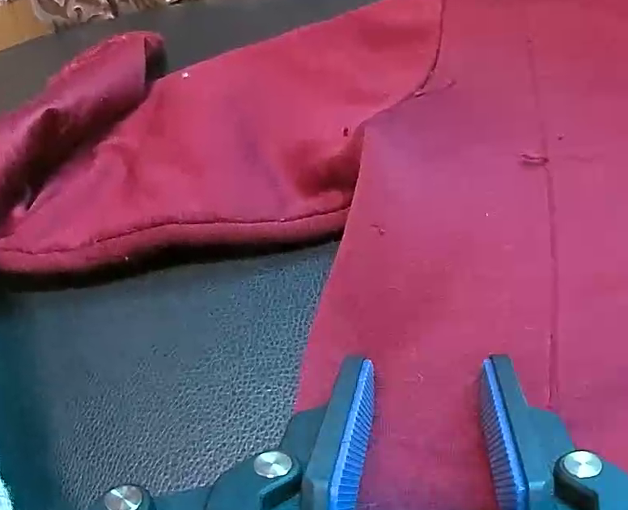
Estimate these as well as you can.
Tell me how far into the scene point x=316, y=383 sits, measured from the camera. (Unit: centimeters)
The camera is 12.1 centimeters from point x=316, y=383.
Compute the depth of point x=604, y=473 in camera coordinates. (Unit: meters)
Estimated at 0.065 meters.
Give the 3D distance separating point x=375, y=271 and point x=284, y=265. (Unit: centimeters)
Estimated: 4.6 centimeters.
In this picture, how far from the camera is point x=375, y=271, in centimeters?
13.9 centimeters.
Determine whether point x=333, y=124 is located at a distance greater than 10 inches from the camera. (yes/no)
no
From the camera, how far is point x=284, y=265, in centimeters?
About 17.7 centimeters.
